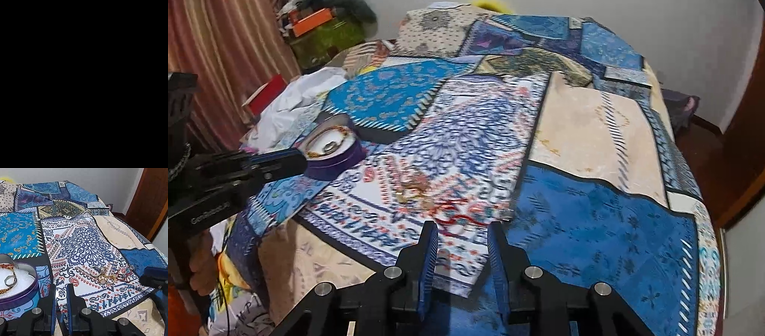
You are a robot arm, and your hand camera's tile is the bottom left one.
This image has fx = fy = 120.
Of the heart-shaped tin near (x=14, y=301) and the bed near (x=130, y=233), the more distant from the viewpoint is the bed.
A straight line from the loose jewelry near (x=107, y=276) to the bed near (x=130, y=233) would be 25.8cm long.
The image puts the loose jewelry near (x=107, y=276) at a depth of 21.3cm.
Measured from the camera, the farther of pixel (x=112, y=213) and pixel (x=136, y=323) is pixel (x=112, y=213).
Comparing pixel (x=59, y=325) with pixel (x=1, y=171), the object at greater depth is pixel (x=1, y=171).
The distance between the camera and pixel (x=53, y=291) comes out to 10.2cm.
Taking depth into account, pixel (x=136, y=323) and pixel (x=108, y=253) are 15.5cm apart.
For pixel (x=144, y=206) versus pixel (x=108, y=253), the deeper object is pixel (x=144, y=206).
